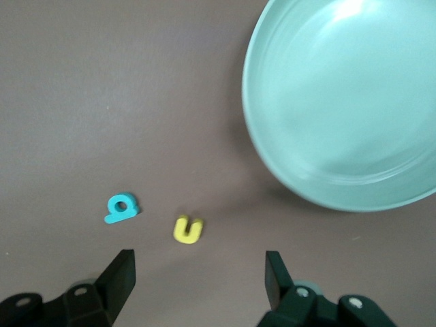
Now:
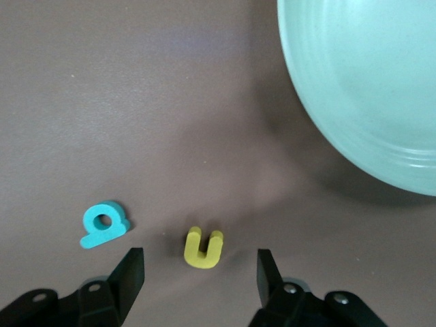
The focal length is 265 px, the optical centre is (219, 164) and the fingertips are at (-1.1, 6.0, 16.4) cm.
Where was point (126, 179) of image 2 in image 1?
[138, 179]
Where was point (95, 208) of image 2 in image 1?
[116, 197]
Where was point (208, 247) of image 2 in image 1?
[191, 229]
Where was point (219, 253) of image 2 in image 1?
[198, 233]
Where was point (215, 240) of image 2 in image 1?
[197, 224]
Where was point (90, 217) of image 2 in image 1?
[113, 203]
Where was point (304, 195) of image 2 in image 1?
[258, 199]
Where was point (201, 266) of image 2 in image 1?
[185, 242]
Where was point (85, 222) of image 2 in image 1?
[109, 206]
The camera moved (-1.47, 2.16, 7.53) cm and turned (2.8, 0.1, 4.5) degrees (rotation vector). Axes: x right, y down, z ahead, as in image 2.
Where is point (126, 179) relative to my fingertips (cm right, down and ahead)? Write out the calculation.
Same point in image 1: (138, 179)
Lens distortion: small
Corrected for the turn = (138, 179) rotated by (-2.8, -0.1, -4.5) degrees = (139, 198)
Disparity in y = 198 − 179 = 19 px
Pixels from centre = 198 − 164 = 34 px
Depth = (focal length × move down − pixels from centre × move ahead) ÷ disparity = (265 × 2.16 − 34 × 7.53) ÷ 19 = (572.4 − 256.02) ÷ 19 = 316.38 ÷ 19 = 16.7 cm
Right of the camera = (x − centre x) × depth ÷ focal length = (126 − 219) × 16.7 ÷ 265 = -5.9 cm
Down from the camera = (y − centre y) × depth ÷ focal length = (179 − 164) × 16.7 ÷ 265 = 0.9 cm
Offset = (right, down, depth) − fingertips = (-5.9, 0.9, 16.7) − (-1.1, 6.0, 16.4) = (-4.8, -5.1, 0.3) cm
Between the fingers? no
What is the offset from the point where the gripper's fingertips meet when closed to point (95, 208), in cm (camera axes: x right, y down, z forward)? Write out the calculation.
Same point in image 1: (116, 197)
Lens distortion: small
Corrected for the turn = (116, 197) rotated by (-2.8, -0.1, -4.5) degrees = (118, 218)
Disparity in x = 118 − 95 = 23 px
Pixels from centre = 118 − 219 = -101 px
Depth = (focal length × move right − pixels from centre × move ahead) ÷ disparity = (265 × (-1.47) − (-101) × 7.53) ÷ 23 = (-389.55 − (-760.53)) ÷ 23 = 370.98 ÷ 23 = 16.1 cm
Right of the camera ≈ -7.7 cm
Down from the camera ≈ 2.7 cm
Offset = (right, down, depth) − fingertips = (-7.7, 2.7, 16.1) − (-1.1, 6.0, 16.4) = (-6.6, -3.3, -0.3) cm
Between the fingers? no
